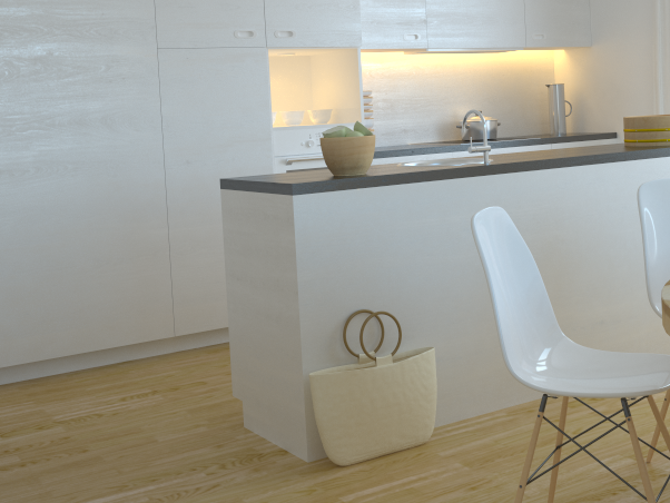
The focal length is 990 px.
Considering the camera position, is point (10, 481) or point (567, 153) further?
point (567, 153)

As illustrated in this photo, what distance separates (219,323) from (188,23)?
5.07 feet

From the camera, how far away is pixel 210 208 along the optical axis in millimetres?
5128

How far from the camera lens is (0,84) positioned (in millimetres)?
4553

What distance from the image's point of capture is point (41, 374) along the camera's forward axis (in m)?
4.88

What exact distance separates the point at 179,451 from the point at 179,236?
63.5 inches

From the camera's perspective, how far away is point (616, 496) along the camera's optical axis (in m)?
2.97

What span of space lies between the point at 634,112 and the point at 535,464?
3.75 m

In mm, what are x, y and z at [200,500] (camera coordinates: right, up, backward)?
(-412, -765, -3198)

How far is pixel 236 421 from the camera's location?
13.0 feet

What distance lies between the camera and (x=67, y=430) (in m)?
4.02

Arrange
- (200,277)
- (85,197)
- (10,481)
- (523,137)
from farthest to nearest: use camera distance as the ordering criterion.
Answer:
1. (523,137)
2. (200,277)
3. (85,197)
4. (10,481)

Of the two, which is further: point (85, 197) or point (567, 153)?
point (85, 197)

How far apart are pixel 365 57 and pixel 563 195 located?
257 centimetres

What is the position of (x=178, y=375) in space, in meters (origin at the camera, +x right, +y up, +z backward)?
(-0.72, -0.57, -4.73)

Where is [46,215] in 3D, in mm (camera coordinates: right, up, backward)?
(-1348, 176, -4718)

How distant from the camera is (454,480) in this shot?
10.5 ft

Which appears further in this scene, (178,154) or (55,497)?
(178,154)

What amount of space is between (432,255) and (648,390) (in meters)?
1.38

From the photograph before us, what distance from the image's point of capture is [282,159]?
5324mm

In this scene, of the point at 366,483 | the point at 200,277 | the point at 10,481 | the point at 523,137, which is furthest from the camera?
the point at 523,137

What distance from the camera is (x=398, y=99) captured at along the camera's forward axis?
6.34m

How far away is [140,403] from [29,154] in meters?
1.29
